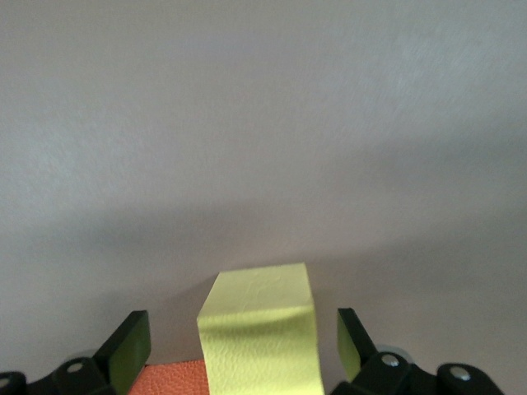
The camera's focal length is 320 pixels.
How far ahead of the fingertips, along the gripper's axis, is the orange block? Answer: 4.8 centimeters forward.
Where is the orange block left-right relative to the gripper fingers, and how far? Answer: 4.6 centimeters to the left.
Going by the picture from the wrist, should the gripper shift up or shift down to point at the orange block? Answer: Go down to aim at the orange block.
